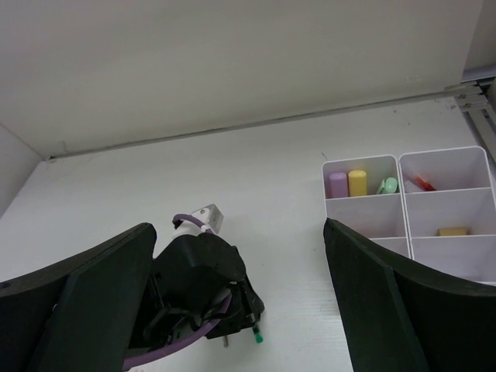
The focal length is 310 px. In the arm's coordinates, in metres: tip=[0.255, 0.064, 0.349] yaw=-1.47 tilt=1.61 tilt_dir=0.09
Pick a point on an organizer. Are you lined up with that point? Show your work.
Organizer: pixel (404, 221)
Going straight down, the gripper lands at: (322, 370)
Error right in the picture ≈ 0.132 m
Error up in the picture ≈ 0.133 m
Picture right, in the arm's axes = (cos(yaw), sin(yaw)) = (cos(-1.47), sin(-1.47)) = (0.101, -0.995)
Picture up, in the arm's axes = (-sin(yaw), cos(yaw)) = (0.995, 0.101)
Move = error right × picture right + error up × picture up = 0.132 × (0.101, -0.995) + 0.133 × (0.995, 0.101) = (0.146, -0.118) m
New position = tip + move = (0.255, 0.064) + (0.146, -0.118) = (0.401, -0.054) m
Distance to move = √(0.146² + (-0.118)²) = 0.188 m
Lined up (within 0.02 m)? 0.188 ≥ 0.02, so no
